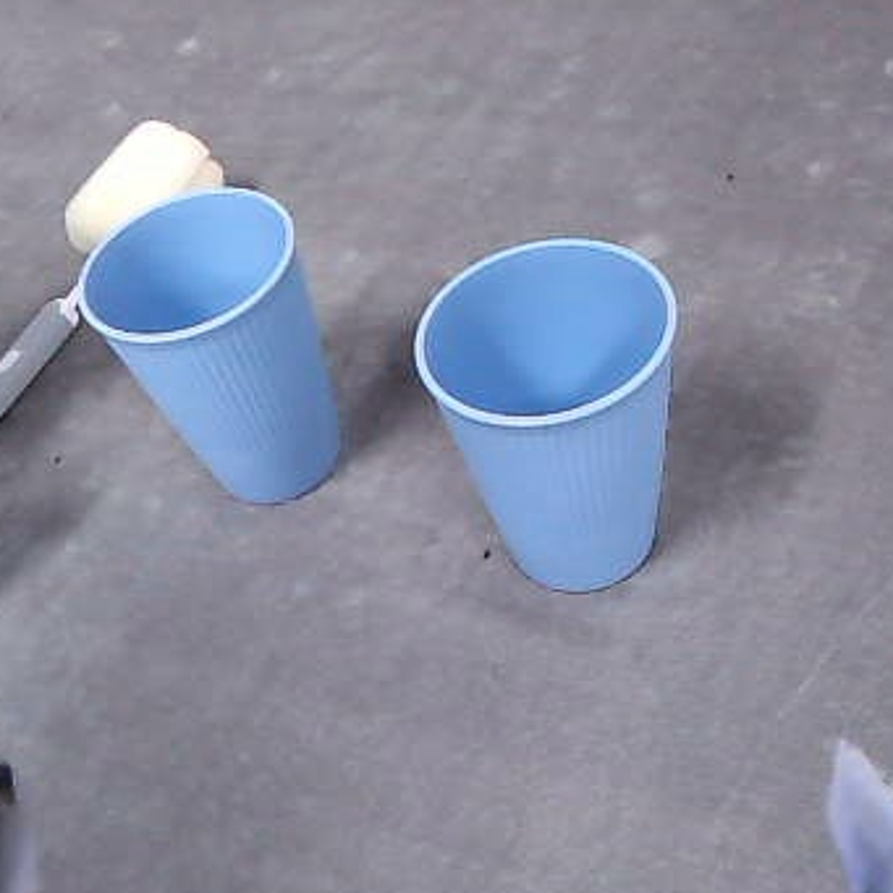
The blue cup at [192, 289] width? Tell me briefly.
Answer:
The estimated width of the blue cup at [192, 289] is 69 millimeters.
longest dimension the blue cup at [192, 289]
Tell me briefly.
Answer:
From one end to the other, the blue cup at [192, 289] is roughly 118 millimeters.
